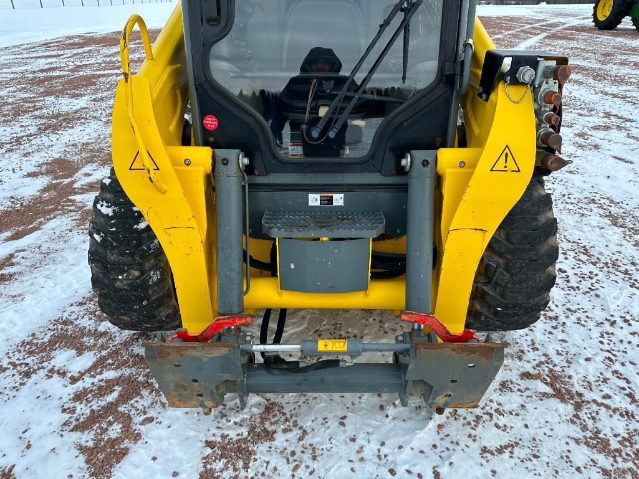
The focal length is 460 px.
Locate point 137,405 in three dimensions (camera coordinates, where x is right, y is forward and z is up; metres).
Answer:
(-1.04, 2.62, -0.95)

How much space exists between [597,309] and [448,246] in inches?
73.0

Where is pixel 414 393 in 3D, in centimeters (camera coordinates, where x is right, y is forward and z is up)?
(47, 228, -77)

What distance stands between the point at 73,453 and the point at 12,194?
428 centimetres

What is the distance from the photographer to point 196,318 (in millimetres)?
2488

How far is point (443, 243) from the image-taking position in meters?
2.31

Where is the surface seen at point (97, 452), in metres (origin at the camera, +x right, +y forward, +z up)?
(-1.14, 2.36, -1.10)

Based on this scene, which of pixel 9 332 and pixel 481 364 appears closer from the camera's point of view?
pixel 481 364

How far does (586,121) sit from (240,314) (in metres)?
7.76

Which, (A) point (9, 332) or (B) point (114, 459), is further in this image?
(A) point (9, 332)

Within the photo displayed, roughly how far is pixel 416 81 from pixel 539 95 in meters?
0.59

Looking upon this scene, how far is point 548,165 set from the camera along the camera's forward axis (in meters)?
2.22

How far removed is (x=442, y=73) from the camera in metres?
2.31

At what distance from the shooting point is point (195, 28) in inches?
86.7

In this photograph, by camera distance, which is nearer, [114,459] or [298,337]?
[114,459]

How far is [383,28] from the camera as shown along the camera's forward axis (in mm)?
2172

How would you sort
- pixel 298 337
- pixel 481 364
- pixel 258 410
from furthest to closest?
pixel 298 337 > pixel 258 410 > pixel 481 364

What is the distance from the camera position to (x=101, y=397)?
2689mm

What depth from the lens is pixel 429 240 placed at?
2.32m

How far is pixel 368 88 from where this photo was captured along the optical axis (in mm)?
2379

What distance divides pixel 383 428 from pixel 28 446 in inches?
73.3

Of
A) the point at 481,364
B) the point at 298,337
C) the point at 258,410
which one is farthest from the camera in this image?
the point at 298,337

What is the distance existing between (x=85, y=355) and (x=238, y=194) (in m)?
1.66
